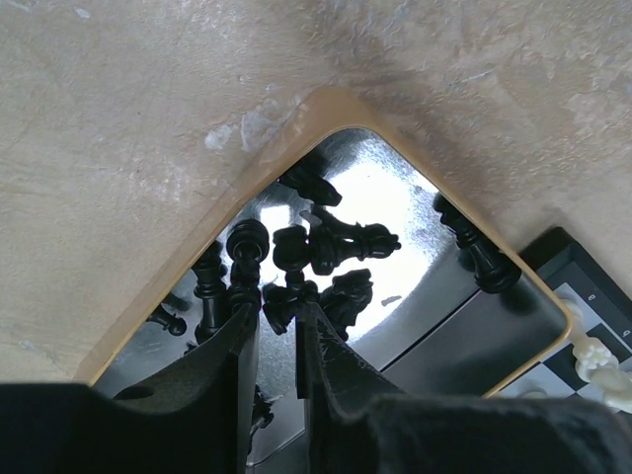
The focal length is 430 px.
**Question:** What's the range from the camera to pixel (73, 173)?
Options: 0.158 metres | 0.265 metres
**Answer:** 0.158 metres

**Question:** Is pixel (158, 246) more than 0.4 metres from where the picture was taken?
Options: Yes | No
**Answer:** No

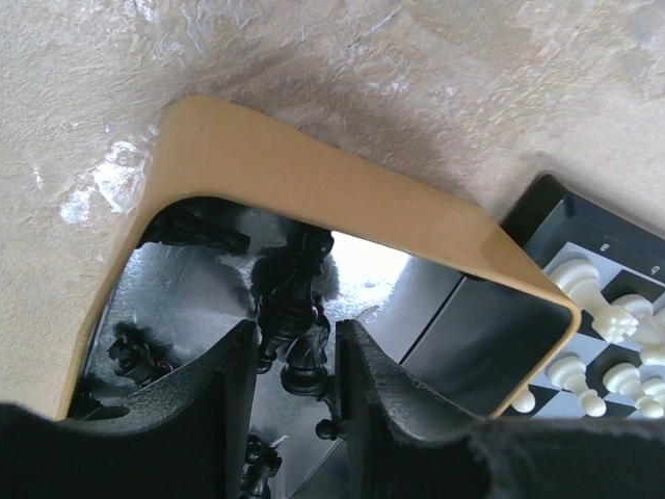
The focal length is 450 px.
**Question:** What's the range from the camera to pixel (339, 159)?
Options: 0.117 metres | 0.050 metres | 0.077 metres | 0.179 metres
**Answer:** 0.117 metres

**Question:** Is pixel (609, 458) more than 0.02 metres from where the picture was taken?
Options: Yes | No
**Answer:** Yes

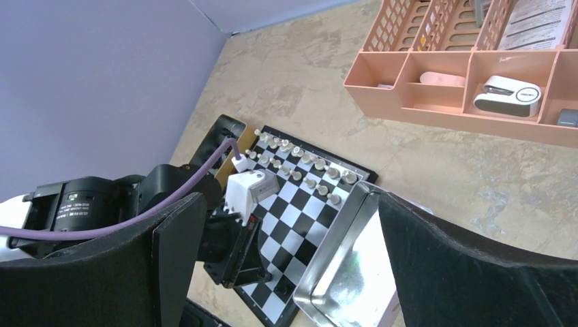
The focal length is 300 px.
**Question:** What's the range from the camera to pixel (466, 108)?
Options: 0.244 metres | 0.383 metres | 0.601 metres | 0.943 metres
**Answer:** 0.383 metres

**Question:** Is pixel (408, 253) more than 0.062 metres from where the picture was taken?
Options: No | Yes
**Answer:** Yes

